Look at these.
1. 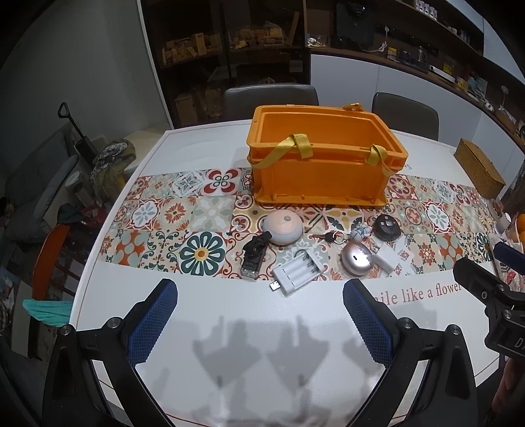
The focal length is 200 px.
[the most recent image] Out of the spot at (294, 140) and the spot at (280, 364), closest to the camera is the spot at (280, 364).
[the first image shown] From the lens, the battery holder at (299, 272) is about 12.5 inches away.
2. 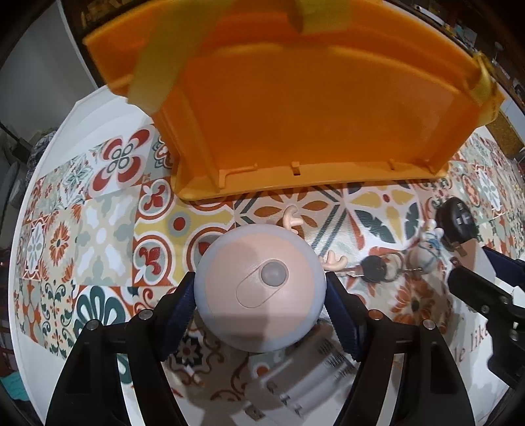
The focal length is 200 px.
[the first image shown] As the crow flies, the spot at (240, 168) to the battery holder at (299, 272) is 12.2 inches.
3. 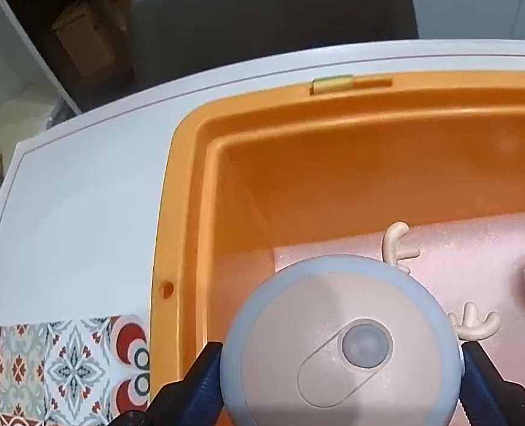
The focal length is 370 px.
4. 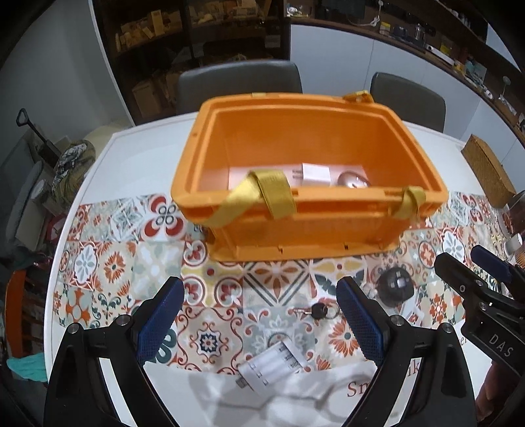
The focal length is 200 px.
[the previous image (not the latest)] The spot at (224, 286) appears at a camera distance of 6.4 inches.
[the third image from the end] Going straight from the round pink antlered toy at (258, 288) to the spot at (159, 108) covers 4.0 inches.
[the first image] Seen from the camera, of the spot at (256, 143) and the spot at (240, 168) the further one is the spot at (240, 168).
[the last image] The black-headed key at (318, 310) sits 9.2 inches from the camera.
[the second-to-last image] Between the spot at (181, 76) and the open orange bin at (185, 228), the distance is 15.3 inches.
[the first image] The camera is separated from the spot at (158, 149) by 24.4 inches.
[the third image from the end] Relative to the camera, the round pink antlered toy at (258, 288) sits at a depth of 3.4 inches.
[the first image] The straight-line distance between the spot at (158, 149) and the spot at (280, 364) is 28.1 inches.
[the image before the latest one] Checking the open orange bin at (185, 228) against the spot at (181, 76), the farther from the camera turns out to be the spot at (181, 76).
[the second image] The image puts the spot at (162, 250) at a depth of 5.8 inches.
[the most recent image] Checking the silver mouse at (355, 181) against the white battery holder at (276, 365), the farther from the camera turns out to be the silver mouse.
